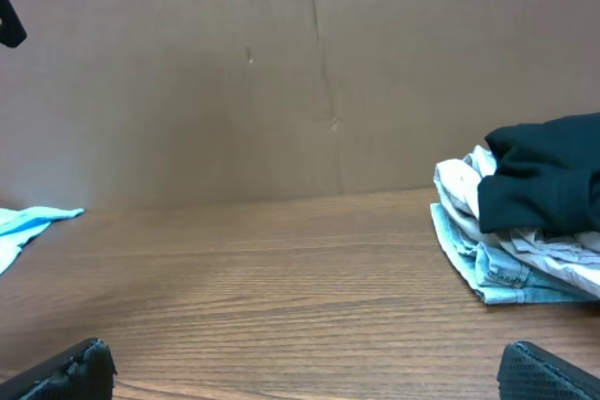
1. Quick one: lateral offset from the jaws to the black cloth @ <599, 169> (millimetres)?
216 millimetres right.
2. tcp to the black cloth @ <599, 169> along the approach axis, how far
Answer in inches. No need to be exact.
9 inches.
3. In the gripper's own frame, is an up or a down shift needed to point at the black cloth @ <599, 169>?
Down.
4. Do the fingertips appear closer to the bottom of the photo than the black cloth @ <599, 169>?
Yes.
